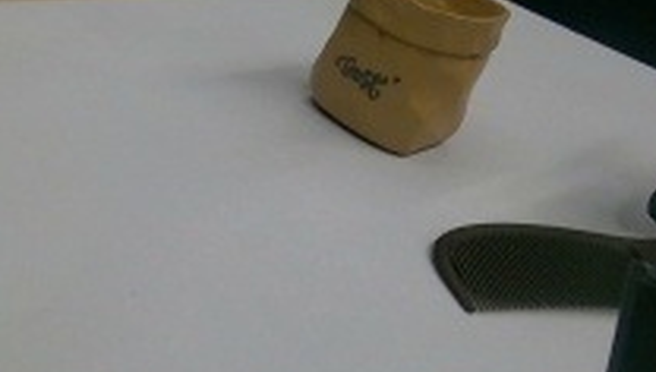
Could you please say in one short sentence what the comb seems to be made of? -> The comb seems to be made of a dark, hard material, possibly plastic.
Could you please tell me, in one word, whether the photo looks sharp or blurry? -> Blurry
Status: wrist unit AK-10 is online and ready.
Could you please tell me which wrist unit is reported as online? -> The wrist unit reported as online is AK-10.
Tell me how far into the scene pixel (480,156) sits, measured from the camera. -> It's roughly 16.0 inches from the lens.
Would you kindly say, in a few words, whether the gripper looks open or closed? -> Can't tell from this view
